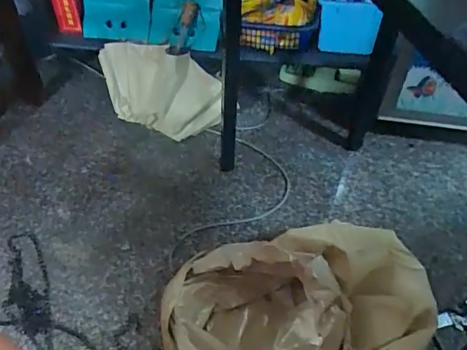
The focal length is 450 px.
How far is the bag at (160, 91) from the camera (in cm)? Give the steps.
Edges: (99, 62), (221, 110)
True span ≈ 35.6 cm
Span in pixels = √((221 − 99)² + (110 − 62)²) = 131 px
Distance from the camera = focal length × true span ÷ span in pixels = 450 × 35.6 ÷ 131 = 122.3 cm
